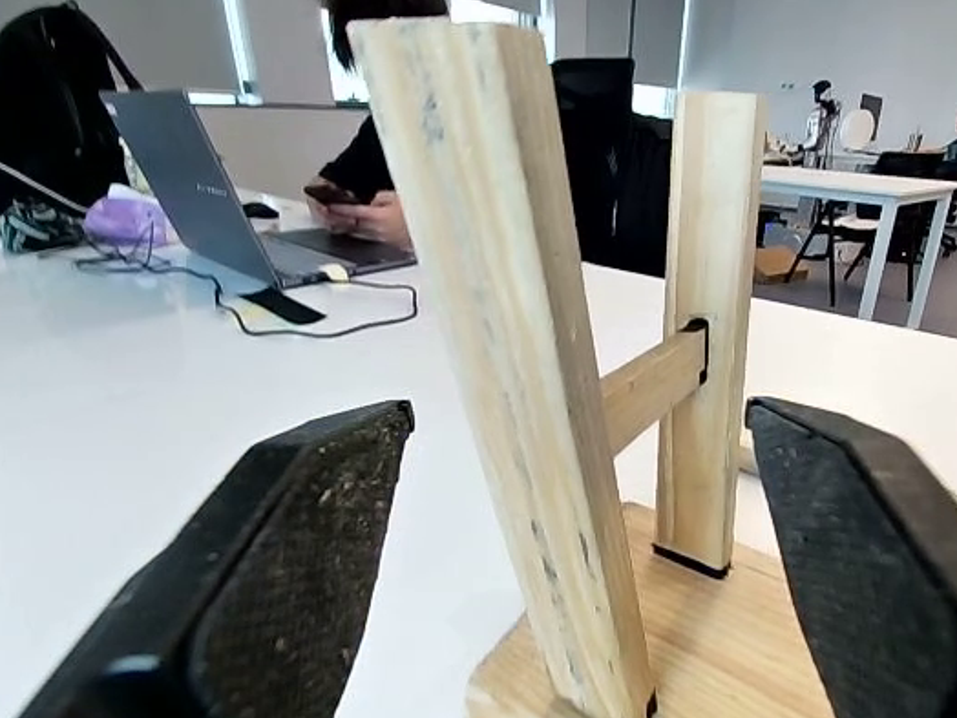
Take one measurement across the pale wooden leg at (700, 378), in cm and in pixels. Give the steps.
True size ~ 19.4 cm
Edge pixels: (686, 561), (722, 94)
Size in pixels = sqrt((722 - 686)**2 + (561 - 94)**2) = 468 px
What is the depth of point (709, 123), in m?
0.193
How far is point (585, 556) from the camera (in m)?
0.147
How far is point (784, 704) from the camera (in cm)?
19.9
